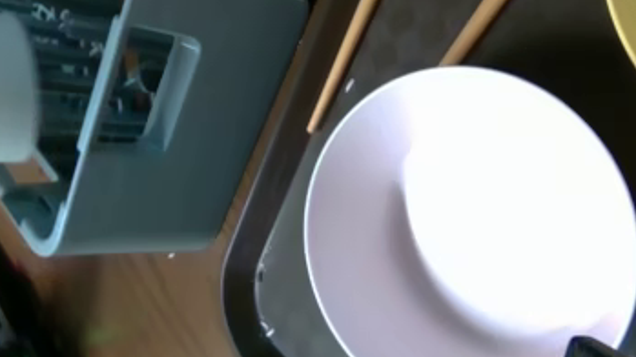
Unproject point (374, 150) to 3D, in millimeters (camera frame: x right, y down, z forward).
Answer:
(22, -11, 238)

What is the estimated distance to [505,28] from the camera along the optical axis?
0.24 m

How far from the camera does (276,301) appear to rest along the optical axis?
317 mm

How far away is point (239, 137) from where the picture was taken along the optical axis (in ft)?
1.05

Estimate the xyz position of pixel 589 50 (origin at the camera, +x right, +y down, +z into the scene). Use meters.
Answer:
(0.096, -0.046, 0.220)

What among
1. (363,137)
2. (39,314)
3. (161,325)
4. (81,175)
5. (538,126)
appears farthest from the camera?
(39,314)

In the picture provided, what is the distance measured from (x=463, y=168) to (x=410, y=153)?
0.84 inches

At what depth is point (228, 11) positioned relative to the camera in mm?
275

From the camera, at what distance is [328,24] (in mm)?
292

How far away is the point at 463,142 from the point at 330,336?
120mm

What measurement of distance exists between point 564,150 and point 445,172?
5.1cm

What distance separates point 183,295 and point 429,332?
182mm

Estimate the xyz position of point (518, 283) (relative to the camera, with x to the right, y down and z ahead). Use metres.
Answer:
(0.076, 0.040, 0.234)

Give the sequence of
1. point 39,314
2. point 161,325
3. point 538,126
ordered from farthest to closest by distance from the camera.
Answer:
point 39,314, point 161,325, point 538,126

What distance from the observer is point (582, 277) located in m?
0.22

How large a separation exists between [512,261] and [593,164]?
57mm

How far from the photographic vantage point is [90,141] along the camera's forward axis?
0.858 ft

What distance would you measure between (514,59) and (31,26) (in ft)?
1.19

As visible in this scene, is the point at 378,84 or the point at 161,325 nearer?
the point at 378,84

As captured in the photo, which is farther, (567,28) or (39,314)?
(39,314)

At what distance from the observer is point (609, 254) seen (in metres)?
0.20

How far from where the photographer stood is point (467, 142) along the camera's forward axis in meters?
0.23

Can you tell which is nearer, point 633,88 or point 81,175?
point 633,88
